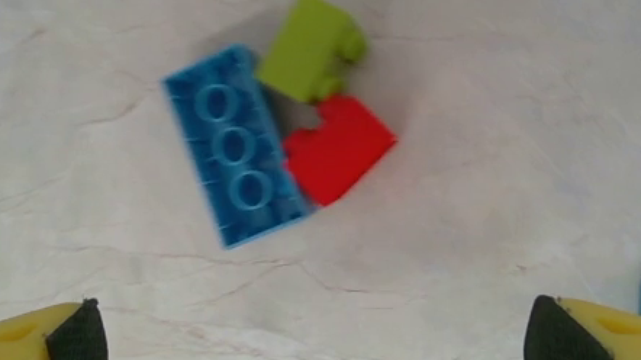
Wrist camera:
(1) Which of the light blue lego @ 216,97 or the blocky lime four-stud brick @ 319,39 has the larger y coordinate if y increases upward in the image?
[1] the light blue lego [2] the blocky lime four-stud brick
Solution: 2
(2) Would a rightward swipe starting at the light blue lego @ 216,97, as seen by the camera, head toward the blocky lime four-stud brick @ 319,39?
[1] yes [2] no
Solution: 1
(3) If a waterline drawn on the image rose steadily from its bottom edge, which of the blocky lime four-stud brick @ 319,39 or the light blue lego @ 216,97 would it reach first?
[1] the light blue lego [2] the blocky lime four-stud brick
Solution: 1
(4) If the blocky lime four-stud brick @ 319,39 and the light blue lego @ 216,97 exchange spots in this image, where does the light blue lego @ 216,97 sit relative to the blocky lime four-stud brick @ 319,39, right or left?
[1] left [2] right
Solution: 2
